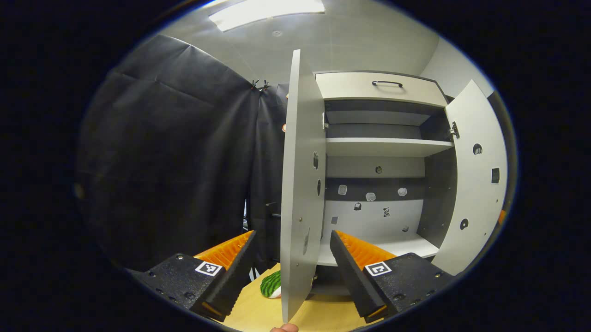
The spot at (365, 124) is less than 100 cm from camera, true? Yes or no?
Yes.
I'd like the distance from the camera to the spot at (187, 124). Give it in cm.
42.5 cm.
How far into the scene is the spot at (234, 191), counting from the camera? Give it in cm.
66.8 cm.
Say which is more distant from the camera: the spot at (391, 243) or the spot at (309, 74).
The spot at (391, 243).
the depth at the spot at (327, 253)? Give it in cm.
44.1 cm.
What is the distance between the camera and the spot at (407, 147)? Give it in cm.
40.4 cm.
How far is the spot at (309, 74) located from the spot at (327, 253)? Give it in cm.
61.6 cm.
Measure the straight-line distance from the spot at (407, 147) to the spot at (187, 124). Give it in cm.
81.2 cm.
